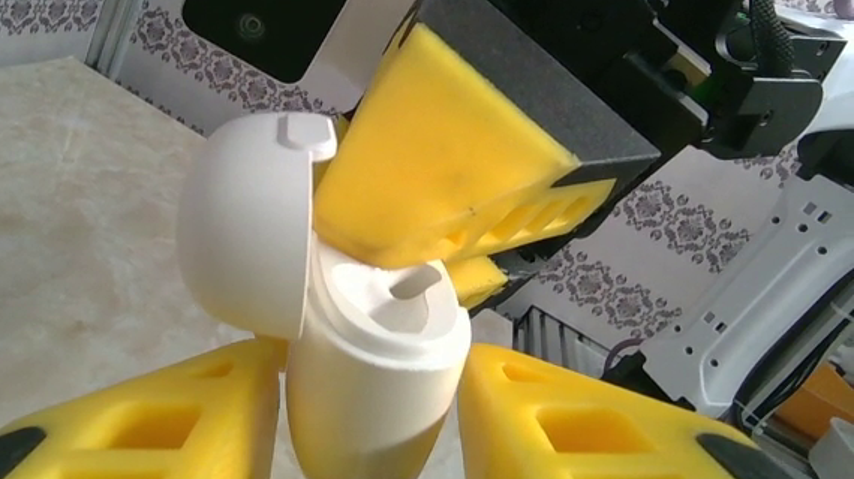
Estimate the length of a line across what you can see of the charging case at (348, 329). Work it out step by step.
Actual span ≈ 5.3 cm
Opposite edges: (222, 126), (427, 455)
Apparent span = sqrt((427 - 222)^2 + (455 - 126)^2) = 388 px
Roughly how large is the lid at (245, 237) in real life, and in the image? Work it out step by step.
Actual span ≈ 2.8 cm
Opposite edges: (229, 322), (270, 114)
Apparent span = sqrt((270 - 229)^2 + (322 - 114)^2) = 212 px
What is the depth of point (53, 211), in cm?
53.4
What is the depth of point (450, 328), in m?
0.07
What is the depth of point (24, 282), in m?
0.45
